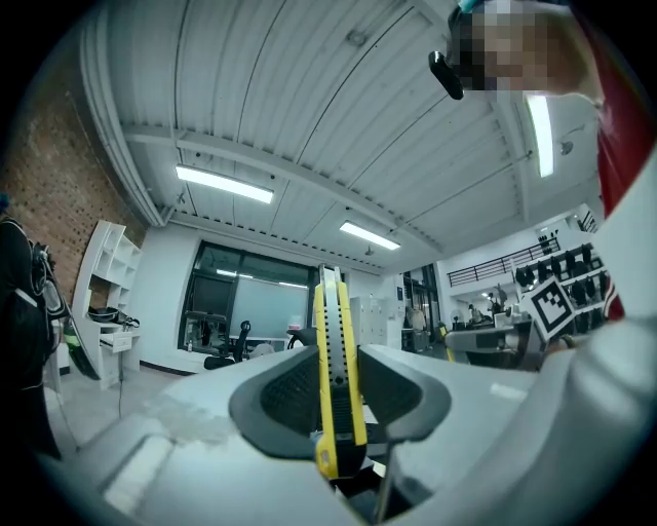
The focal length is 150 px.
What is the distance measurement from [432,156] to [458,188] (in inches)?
27.41

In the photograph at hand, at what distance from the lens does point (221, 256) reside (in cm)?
286.4

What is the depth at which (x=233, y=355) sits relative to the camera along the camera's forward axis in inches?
78.06

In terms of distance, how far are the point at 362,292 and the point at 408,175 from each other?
3.001 m

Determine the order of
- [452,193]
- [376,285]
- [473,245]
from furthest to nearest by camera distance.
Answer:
[376,285] → [473,245] → [452,193]

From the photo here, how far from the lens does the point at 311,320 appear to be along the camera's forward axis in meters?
3.434

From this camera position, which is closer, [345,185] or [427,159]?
[427,159]

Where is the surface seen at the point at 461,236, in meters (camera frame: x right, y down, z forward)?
(2.692, -0.631, 2.662)

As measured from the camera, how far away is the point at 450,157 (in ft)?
4.142

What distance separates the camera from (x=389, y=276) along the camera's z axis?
4.681 meters

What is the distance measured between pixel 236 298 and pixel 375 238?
2839mm

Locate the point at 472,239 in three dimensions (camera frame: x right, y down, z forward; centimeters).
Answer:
(287.3, -55.6, 251.3)

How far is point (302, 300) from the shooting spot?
349.3 centimetres

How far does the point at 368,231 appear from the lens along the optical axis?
7.172 ft

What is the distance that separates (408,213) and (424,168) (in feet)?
2.723

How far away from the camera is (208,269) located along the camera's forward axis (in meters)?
2.659

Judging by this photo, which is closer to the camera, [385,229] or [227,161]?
[227,161]
